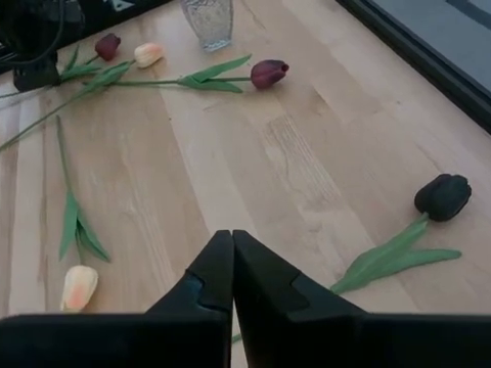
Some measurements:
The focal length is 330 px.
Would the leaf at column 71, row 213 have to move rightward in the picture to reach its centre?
yes
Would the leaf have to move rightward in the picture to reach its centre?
yes
